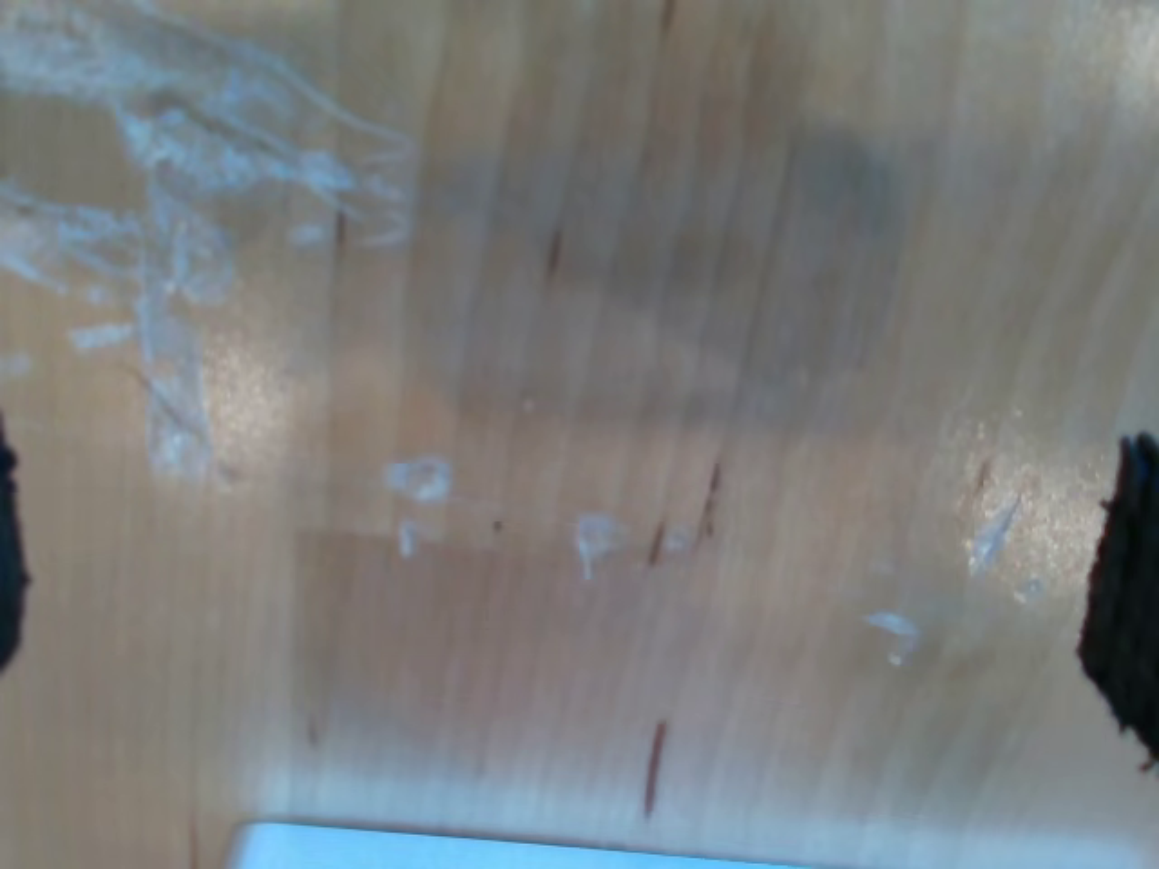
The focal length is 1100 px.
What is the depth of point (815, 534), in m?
0.118
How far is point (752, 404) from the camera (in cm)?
11.1
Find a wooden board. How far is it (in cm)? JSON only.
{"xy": [754, 303], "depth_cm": 10.6}
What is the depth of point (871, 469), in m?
0.114
